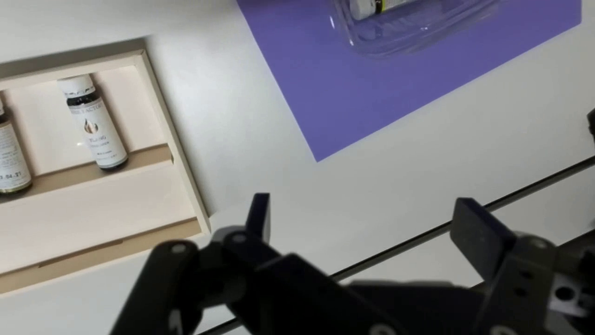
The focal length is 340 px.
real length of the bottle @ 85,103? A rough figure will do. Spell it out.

Eighty millimetres.

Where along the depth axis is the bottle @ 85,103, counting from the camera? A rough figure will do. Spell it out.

Two hundred sixty-eight millimetres.

